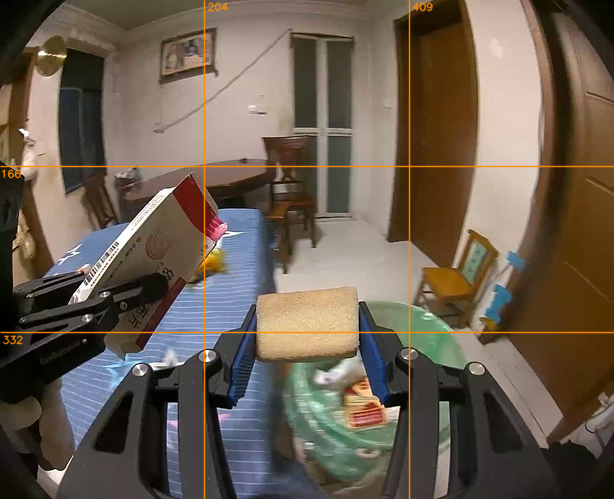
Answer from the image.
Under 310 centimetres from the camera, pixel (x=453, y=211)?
yes
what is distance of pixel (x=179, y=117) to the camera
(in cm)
The depth is 173 centimetres.
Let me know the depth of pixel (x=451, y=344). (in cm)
Its depth is about 28 centimetres.
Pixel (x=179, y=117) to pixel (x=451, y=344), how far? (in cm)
Estimated: 251 centimetres.
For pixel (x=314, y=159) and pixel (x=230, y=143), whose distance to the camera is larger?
It would be pixel (x=314, y=159).
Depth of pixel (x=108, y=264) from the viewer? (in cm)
About 10 centimetres from the camera.
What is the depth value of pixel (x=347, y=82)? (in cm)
Around 189 centimetres.
